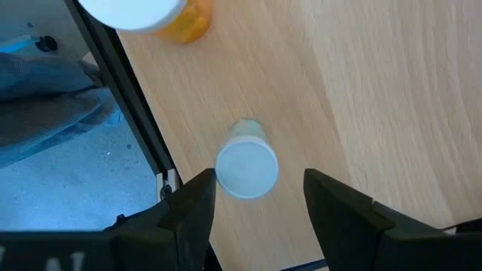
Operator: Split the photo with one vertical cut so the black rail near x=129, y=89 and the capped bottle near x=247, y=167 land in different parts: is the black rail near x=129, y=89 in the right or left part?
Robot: left
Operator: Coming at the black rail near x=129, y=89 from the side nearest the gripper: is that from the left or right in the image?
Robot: right
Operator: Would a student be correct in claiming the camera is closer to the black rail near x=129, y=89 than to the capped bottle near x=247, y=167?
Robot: no
